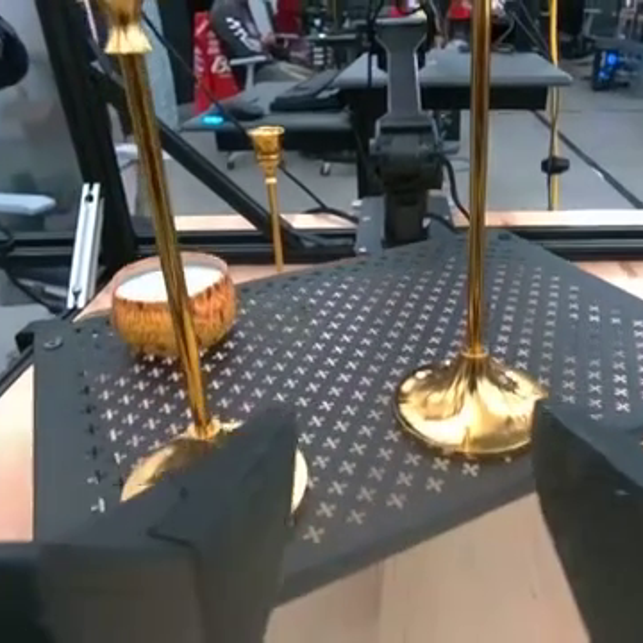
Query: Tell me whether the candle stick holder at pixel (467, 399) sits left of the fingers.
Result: no
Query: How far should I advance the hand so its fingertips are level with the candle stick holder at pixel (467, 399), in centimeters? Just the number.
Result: 11
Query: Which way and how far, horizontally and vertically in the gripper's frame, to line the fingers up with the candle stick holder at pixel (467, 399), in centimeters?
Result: right: 3; down: 5
